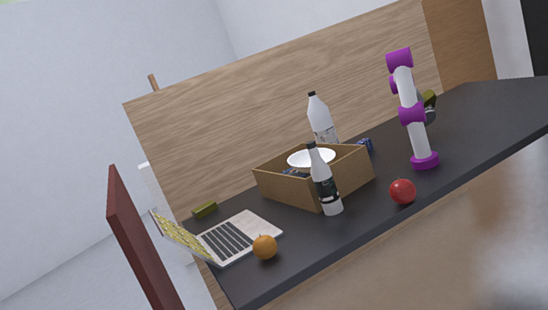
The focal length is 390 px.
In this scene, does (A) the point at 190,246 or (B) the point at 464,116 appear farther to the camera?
(B) the point at 464,116

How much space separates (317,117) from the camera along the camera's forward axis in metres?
1.541

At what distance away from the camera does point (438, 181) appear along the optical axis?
1.138 metres

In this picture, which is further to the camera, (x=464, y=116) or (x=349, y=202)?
(x=464, y=116)

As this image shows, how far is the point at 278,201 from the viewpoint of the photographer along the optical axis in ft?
4.729

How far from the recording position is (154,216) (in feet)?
3.953

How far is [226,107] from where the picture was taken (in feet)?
5.940

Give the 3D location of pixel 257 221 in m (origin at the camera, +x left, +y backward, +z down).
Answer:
(0.055, -1.300, 0.223)

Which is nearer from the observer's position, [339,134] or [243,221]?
[243,221]

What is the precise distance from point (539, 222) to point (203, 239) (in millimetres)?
1661

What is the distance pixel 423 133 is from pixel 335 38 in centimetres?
94.0

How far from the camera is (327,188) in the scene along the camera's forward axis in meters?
1.151

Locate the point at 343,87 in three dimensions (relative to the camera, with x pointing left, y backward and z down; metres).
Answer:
(-0.363, -2.038, -0.353)

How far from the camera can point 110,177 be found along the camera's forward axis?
1.201 m

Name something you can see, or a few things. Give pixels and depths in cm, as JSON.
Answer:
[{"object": "laptop", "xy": [219, 237], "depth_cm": 128.3}, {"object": "bowl", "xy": [305, 159], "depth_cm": 144.3}, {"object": "bottle", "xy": [321, 121], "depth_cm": 154.2}, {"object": "block", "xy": [204, 209], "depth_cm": 156.9}]

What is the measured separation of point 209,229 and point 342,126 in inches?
38.85

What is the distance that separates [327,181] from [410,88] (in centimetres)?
39.4

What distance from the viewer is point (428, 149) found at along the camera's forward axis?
1.243m
